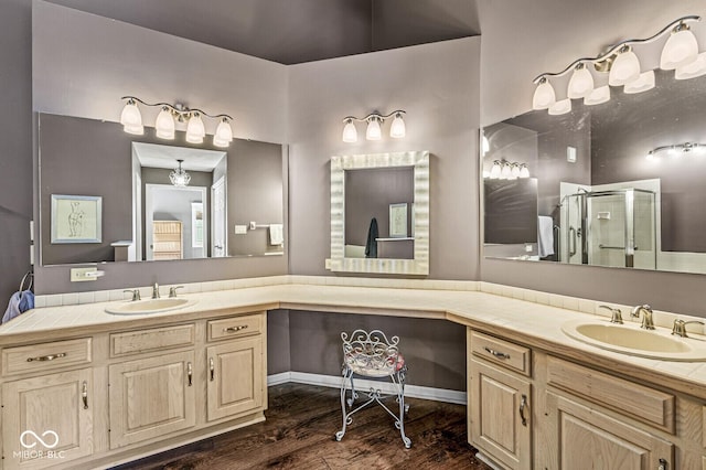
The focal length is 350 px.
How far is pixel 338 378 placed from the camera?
285cm

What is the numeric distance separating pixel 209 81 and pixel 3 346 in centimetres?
206

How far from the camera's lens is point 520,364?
1662 mm

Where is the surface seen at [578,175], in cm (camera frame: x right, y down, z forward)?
(126, -33, 196)

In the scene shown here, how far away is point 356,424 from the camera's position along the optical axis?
7.72 ft

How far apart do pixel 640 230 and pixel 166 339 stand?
2.55 m

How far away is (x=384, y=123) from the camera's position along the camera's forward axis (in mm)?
2752

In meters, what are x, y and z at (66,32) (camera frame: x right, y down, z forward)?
(-1.81, -1.28, 2.21)

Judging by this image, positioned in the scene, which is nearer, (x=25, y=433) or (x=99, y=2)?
(x=25, y=433)

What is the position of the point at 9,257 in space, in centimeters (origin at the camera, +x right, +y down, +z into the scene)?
(-223, 15, 227)

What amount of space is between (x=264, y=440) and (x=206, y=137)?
7.06 ft

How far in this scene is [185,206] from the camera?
257 cm

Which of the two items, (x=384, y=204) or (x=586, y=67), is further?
(x=384, y=204)

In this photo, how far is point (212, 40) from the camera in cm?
286

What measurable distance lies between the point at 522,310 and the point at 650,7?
165cm

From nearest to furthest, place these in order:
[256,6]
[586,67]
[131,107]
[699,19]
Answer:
[699,19]
[586,67]
[131,107]
[256,6]

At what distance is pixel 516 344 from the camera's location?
5.54 feet

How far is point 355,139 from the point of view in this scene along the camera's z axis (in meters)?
2.74

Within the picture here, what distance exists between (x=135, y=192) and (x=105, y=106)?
588 millimetres

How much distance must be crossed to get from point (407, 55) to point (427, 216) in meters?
1.26

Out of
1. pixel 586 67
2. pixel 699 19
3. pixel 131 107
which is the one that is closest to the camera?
pixel 699 19

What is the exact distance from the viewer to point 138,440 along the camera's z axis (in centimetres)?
192

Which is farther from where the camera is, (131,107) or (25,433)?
(131,107)
